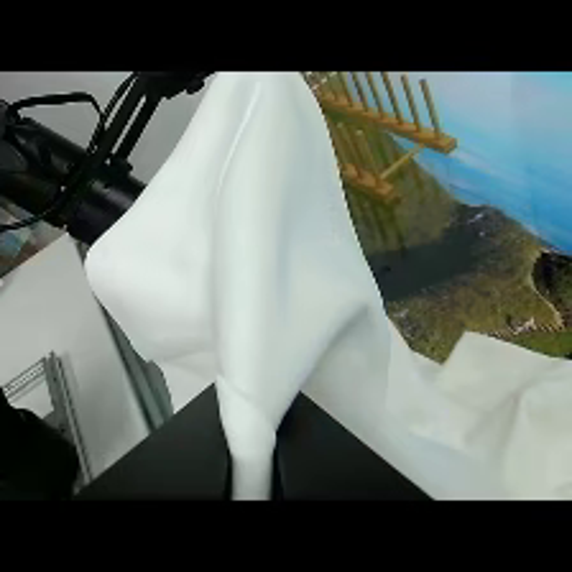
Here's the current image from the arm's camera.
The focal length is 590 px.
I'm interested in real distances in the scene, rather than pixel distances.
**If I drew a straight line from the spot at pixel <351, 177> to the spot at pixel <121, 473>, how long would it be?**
It's about 80 cm.

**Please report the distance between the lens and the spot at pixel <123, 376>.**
Roughly 78 cm from the viewpoint.

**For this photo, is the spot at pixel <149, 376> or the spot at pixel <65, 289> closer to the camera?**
The spot at pixel <149, 376>, it seems.

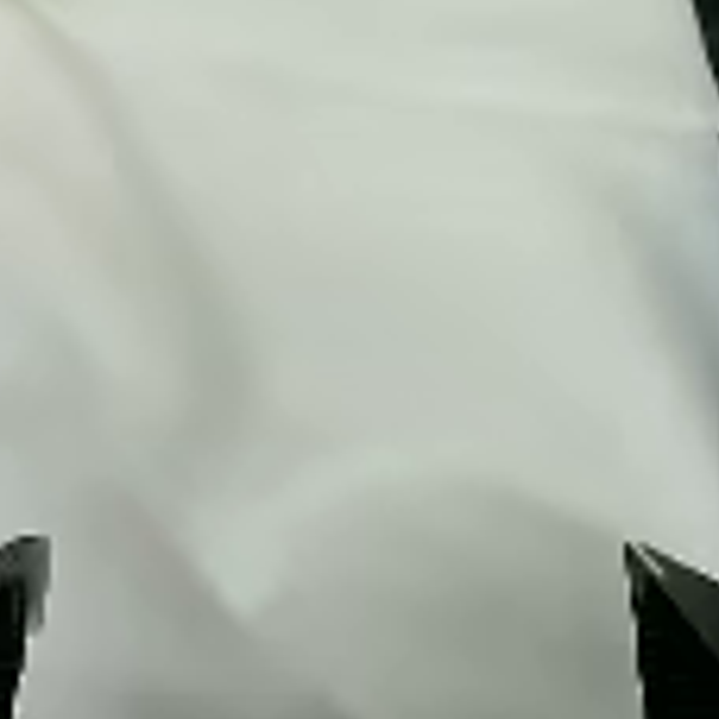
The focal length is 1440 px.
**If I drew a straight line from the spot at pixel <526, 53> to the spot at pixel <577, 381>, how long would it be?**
It's about 6 cm.

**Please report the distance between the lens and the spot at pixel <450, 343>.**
Roughly 26 cm from the viewpoint.

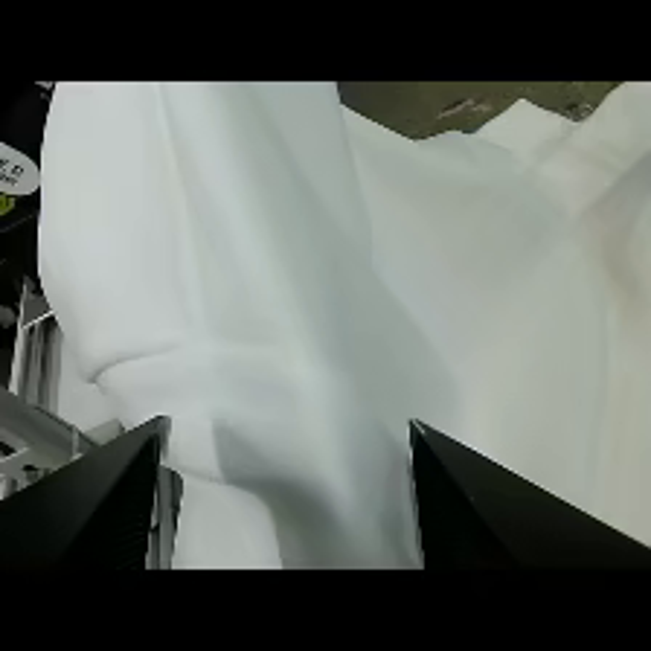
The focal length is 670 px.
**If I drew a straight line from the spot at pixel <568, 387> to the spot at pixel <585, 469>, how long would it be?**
It's about 5 cm.

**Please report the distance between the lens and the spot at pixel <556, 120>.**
Roughly 48 cm from the viewpoint.

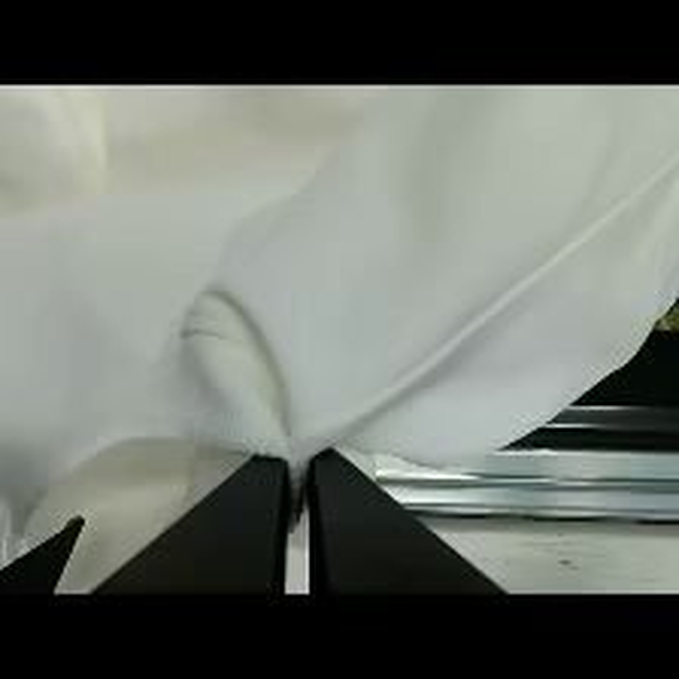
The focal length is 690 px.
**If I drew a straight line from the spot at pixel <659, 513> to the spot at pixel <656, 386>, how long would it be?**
It's about 7 cm.

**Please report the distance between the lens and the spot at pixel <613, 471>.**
Roughly 35 cm from the viewpoint.

